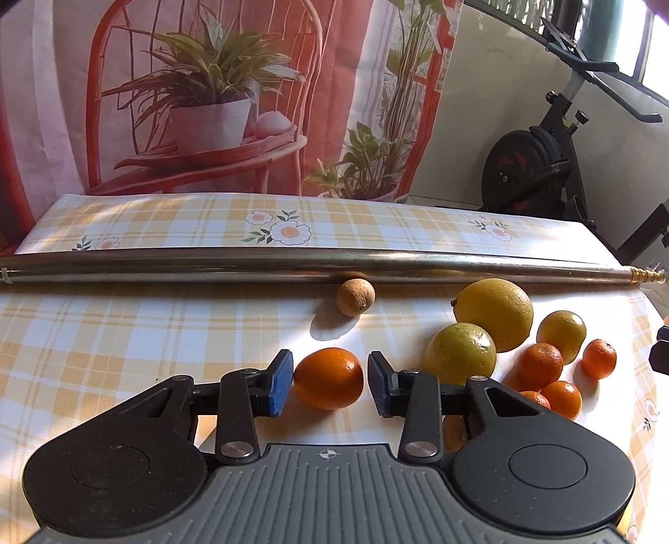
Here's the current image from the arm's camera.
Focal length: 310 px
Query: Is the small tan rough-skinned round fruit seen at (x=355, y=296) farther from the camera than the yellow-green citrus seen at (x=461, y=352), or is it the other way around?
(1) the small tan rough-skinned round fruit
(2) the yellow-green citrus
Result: (1) the small tan rough-skinned round fruit
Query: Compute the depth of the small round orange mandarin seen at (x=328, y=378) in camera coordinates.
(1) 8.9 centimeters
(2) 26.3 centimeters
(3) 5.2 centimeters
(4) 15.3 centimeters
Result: (4) 15.3 centimeters
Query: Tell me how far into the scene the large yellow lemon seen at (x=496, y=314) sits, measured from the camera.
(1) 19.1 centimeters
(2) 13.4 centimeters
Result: (1) 19.1 centimeters
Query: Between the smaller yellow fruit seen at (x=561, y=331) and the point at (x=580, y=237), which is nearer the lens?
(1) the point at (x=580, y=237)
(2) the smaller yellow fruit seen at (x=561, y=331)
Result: (2) the smaller yellow fruit seen at (x=561, y=331)
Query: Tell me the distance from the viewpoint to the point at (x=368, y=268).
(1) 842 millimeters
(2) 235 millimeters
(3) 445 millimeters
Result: (2) 235 millimeters
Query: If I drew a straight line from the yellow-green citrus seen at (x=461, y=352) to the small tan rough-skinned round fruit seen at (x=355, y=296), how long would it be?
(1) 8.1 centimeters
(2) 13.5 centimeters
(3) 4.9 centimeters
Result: (1) 8.1 centimeters
